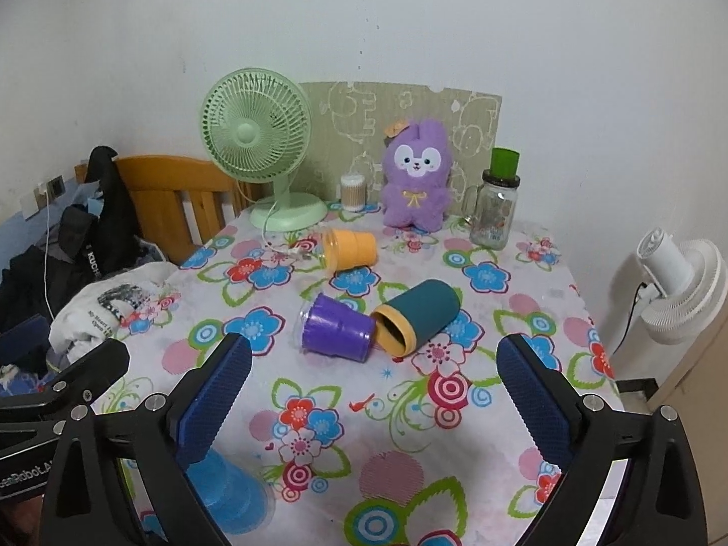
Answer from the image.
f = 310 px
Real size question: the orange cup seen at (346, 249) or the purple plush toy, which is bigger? the purple plush toy
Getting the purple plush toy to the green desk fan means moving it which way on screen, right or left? left
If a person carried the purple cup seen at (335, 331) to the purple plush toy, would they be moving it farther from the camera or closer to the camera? farther
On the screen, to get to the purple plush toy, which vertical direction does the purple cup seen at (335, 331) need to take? up
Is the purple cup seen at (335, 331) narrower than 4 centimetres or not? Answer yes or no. no
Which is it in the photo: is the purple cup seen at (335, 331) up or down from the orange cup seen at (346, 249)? down
